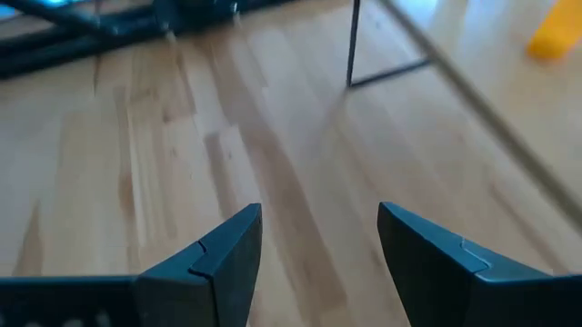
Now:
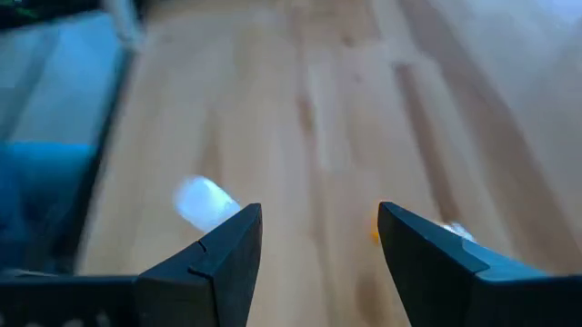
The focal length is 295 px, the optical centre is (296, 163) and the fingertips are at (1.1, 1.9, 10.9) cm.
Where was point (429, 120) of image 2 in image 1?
[231, 183]
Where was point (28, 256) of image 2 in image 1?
out of view
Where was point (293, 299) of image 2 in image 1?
out of view
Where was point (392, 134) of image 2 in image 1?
[201, 202]
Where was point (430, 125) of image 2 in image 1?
[232, 188]
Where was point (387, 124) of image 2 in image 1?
[197, 193]
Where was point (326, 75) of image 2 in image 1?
[144, 151]
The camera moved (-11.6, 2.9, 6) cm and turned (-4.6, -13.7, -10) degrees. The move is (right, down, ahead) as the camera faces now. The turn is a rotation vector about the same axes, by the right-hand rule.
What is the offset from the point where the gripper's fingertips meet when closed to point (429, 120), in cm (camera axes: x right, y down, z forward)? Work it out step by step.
Same point in image 1: (231, 183)
Lens distortion: small
With the camera's turn undone = (231, 183) rotated by (4.6, 13.7, 10) degrees = (302, 154)
Parallax in x = 302 − 429 = -127 px
Pixels from centre = 302 − 296 = 6 px
Depth = (focal length × move right − pixels from centre × move ahead) ÷ parallax = (295 × (-11.6) − 6 × 6) ÷ (-127) = (-3422 − 36) ÷ (-127) = -3458 ÷ (-127) = 27.2 cm
Right of the camera = (x − centre x) × depth ÷ focal length = (429 − 296) × 27.2 ÷ 295 = 12.3 cm
Down from the camera = (y − centre y) × depth ÷ focal length = (120 − 163) × 27.2 ÷ 295 = -4.0 cm
Offset = (right, down, depth) − fingertips = (12.3, -4.0, 27.2) − (1.1, 1.9, 10.9) = (11.2, -5.9, 16.3) cm
Would the fingertips close on that exact spot? no
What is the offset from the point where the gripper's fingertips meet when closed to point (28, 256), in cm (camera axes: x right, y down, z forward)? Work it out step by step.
Same point in image 1: out of view, so can't triangulate
Estimated depth ≈ 23.0 cm
Right of the camera ≈ -21.2 cm
Down from the camera ≈ 7.4 cm
Offset = (right, down, depth) − fingertips = (-21.2, 7.4, 23.0) − (1.1, 1.9, 10.9) = (-22.3, 5.5, 12.1) cm
Would the fingertips close on that exact spot? no
